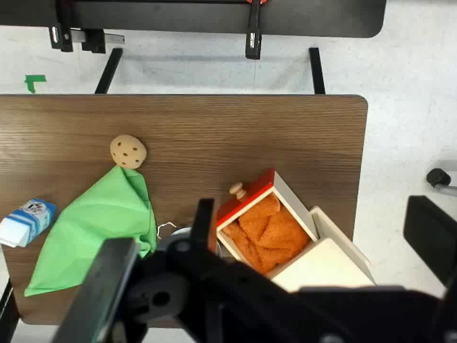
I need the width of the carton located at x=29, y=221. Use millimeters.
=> ~50 mm
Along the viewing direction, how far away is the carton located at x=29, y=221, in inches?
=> ~20.5 in
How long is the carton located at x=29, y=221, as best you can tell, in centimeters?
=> ~9.4 cm
